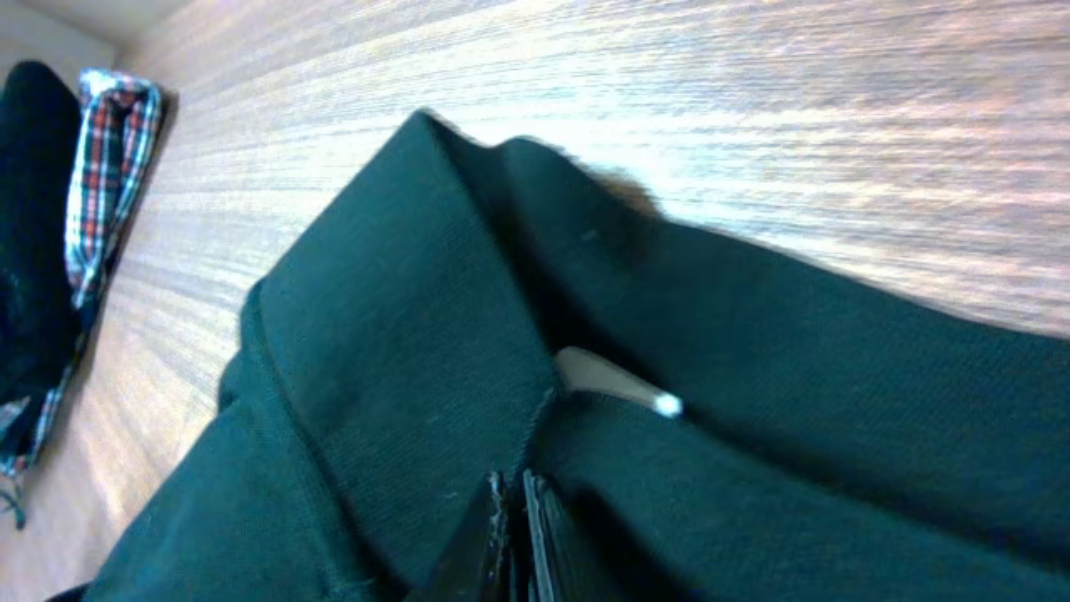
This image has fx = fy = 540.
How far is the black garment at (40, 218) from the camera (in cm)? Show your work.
Actual span ≈ 31.2 cm
Edge pixels: (40, 64), (40, 403)
Span in pixels = 403 − 64 = 339 px
Distance from the camera = focal length × actual span / span in pixels = 540 × 31.2 / 339 = 49.7 cm
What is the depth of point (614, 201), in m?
0.130
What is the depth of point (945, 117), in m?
0.094
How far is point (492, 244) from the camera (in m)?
0.121
